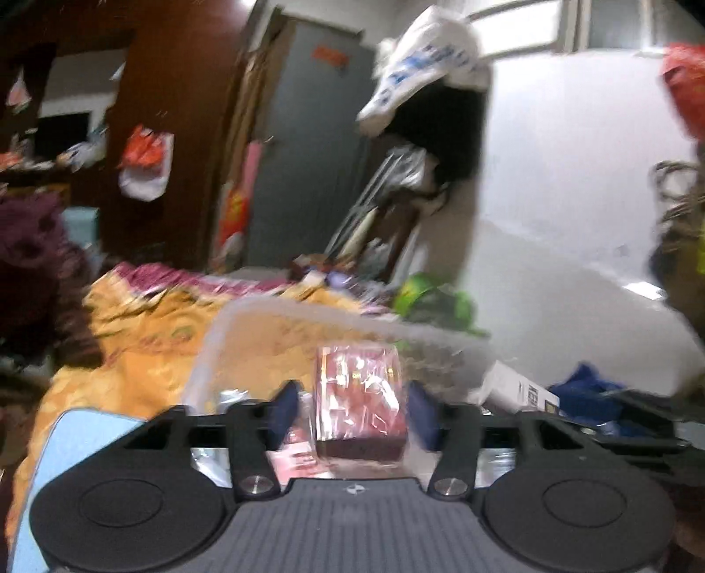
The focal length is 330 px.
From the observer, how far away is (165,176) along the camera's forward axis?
171.2 cm

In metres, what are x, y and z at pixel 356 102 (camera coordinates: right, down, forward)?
(0.036, -1.629, 2.178)

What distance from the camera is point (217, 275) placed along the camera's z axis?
7.494 ft

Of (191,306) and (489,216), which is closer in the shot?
(191,306)

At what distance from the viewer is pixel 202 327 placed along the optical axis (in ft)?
2.67

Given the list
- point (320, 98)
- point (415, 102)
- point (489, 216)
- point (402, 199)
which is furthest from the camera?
point (320, 98)

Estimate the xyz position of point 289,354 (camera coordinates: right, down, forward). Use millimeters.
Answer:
(-57, 38, 295)

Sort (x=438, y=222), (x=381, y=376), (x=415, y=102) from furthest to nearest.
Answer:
(x=438, y=222) → (x=415, y=102) → (x=381, y=376)

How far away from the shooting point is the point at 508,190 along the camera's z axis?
969mm

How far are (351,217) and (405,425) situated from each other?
5.845ft

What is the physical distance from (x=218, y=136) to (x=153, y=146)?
0.45 meters

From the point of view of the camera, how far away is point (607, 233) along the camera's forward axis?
0.62 m

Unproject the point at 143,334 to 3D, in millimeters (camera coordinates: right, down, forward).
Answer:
(-537, 56, 724)

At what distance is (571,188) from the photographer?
0.72 m

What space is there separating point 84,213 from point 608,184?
2.62 metres

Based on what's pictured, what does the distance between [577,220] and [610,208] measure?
0.11 meters

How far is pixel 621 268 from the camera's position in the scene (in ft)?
1.91

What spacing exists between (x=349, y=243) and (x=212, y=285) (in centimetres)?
88.5

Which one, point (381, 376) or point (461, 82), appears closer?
point (381, 376)

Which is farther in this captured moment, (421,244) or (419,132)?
(421,244)

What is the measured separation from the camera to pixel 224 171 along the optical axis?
210.0 cm

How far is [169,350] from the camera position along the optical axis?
68.9 centimetres

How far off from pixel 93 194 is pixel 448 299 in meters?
2.33
